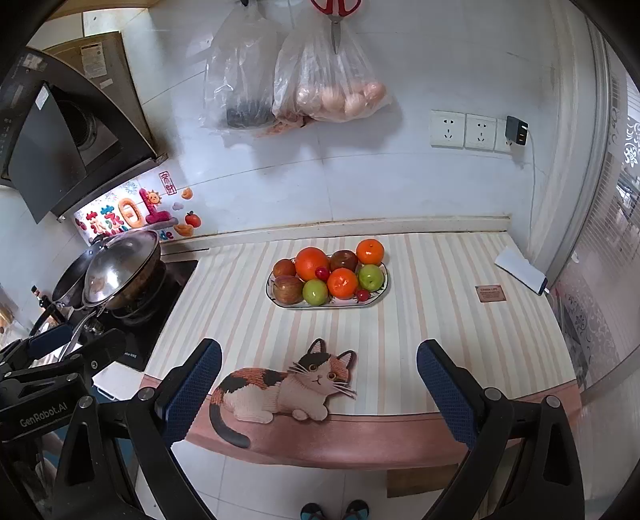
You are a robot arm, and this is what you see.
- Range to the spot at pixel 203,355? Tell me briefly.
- 3.9in, roughly.
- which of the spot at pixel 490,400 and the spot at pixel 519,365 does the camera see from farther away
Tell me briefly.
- I think the spot at pixel 519,365.
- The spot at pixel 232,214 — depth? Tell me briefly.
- It's roughly 27.2in from the lens.
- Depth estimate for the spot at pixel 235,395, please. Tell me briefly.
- About 16.2in from the camera.
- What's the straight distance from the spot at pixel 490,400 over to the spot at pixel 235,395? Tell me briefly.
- Estimated: 17.8in.
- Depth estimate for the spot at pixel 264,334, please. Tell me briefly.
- Around 19.9in.
